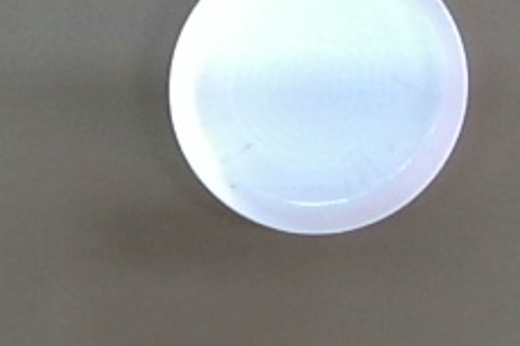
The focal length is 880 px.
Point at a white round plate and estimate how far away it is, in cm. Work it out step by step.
Pixel: (319, 64)
Opposite edges: (170, 88), (466, 88)
Size in the image = 466 - 170 = 296 px
True size ≈ 18.5 cm
Depth = focal length × true size / size in the image = 880 × 18.5 / 296 = 55.0 cm
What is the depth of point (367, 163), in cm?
56.8
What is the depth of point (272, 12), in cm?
54.5
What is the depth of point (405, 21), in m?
0.543
